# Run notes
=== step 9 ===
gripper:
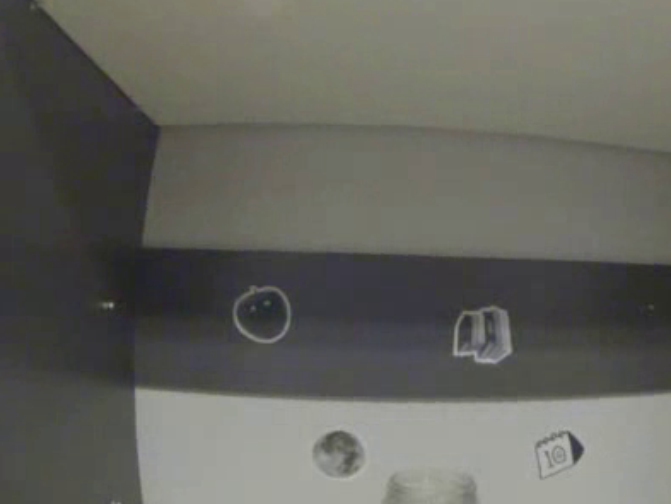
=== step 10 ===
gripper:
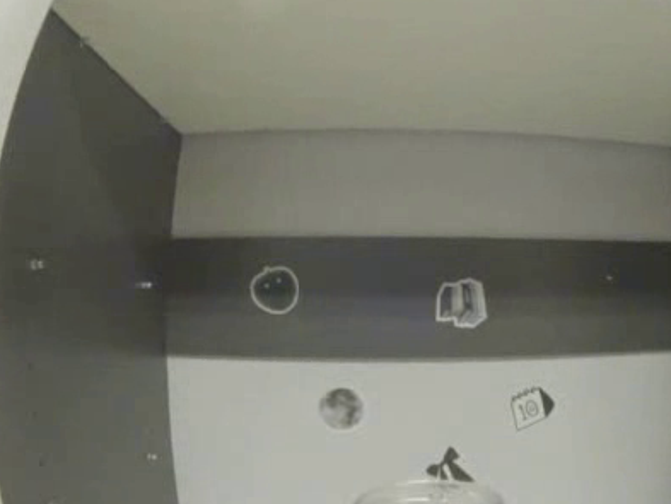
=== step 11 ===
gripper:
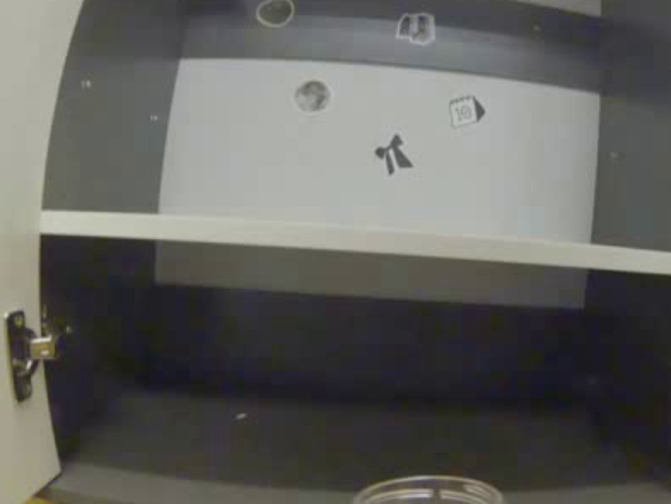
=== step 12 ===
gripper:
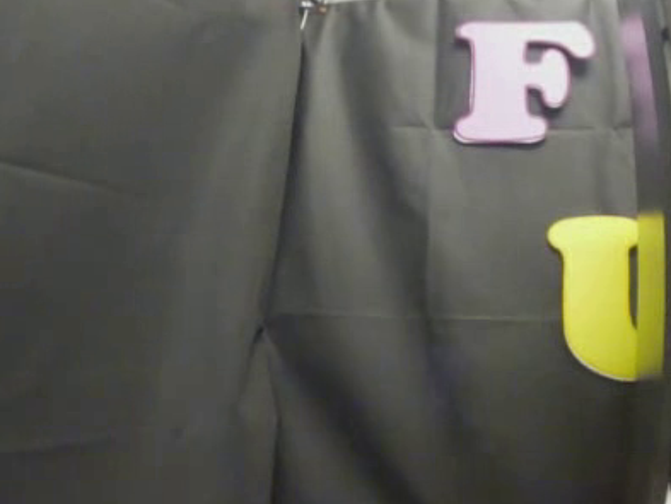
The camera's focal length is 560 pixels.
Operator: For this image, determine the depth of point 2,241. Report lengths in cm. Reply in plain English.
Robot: Around 62.1 centimetres.
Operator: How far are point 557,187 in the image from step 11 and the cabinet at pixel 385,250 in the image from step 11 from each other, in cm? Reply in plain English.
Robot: ~41.2 centimetres
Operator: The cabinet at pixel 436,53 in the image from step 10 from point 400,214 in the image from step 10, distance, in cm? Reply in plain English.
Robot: Just about 19.5 centimetres.
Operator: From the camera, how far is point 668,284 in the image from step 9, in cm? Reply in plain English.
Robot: I'd estimate 41.4 centimetres.
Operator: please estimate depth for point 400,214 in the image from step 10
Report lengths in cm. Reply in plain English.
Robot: Point 400,214 in the image from step 10 sits about 51.7 centimetres away.
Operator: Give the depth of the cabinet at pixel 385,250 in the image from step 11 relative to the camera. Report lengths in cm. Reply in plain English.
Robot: Roughly 30.3 centimetres.
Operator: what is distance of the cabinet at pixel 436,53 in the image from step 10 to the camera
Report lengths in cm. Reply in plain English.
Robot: The camera is 36.5 centimetres from the cabinet at pixel 436,53 in the image from step 10.
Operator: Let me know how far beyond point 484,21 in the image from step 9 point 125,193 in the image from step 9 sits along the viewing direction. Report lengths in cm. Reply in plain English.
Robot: Point 125,193 in the image from step 9 is farther by 13.2 centimetres.
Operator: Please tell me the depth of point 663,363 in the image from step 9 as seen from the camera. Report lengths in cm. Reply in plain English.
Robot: It's 40.4 centimetres away.
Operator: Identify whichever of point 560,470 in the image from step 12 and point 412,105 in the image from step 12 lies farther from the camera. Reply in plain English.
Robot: Point 412,105 in the image from step 12 is the farther one.
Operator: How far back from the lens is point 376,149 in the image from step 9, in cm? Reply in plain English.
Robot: Depth: 44.7 centimetres.
